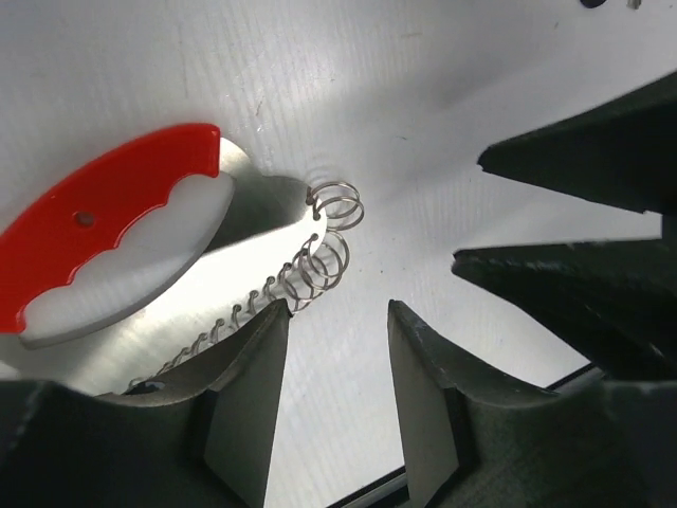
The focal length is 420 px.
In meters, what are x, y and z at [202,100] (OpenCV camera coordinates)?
(-0.051, -0.060, 0.154)

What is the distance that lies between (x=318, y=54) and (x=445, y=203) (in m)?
0.098

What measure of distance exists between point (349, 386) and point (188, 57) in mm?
183

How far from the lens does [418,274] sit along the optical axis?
0.229 metres

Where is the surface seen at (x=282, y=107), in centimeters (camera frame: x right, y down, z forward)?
(-2.3, -6.1, 16.6)

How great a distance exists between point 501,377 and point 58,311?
163 mm

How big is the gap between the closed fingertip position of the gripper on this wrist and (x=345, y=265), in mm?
59

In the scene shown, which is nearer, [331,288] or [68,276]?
[68,276]

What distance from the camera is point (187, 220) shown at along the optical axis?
0.168 m

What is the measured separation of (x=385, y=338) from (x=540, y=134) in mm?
131

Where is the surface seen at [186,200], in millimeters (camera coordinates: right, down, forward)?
(-61, -24, 165)

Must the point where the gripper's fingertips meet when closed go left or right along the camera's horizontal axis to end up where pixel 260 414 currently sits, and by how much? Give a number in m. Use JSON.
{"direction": "left", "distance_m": 0.018}

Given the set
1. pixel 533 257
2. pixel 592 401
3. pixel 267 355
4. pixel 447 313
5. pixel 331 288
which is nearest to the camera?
pixel 592 401

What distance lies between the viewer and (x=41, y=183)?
0.143 m

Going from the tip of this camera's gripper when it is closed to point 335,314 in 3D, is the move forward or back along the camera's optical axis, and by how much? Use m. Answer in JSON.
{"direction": "forward", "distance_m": 0.067}

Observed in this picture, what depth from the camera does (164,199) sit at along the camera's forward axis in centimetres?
16.0

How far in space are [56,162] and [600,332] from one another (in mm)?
201

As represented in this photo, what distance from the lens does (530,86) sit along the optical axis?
212 mm

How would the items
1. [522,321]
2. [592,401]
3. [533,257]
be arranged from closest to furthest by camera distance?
[592,401] → [533,257] → [522,321]

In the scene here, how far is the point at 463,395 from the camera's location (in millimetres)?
67

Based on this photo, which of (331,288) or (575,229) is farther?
(575,229)

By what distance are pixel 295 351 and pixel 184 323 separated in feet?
0.193

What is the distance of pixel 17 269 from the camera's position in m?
0.147

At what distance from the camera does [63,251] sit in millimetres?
151

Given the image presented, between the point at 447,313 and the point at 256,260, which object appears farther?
the point at 447,313

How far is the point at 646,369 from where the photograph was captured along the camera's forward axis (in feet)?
0.467

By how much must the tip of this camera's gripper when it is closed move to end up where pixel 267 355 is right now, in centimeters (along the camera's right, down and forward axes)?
(-1.8, 0.8, -3.7)
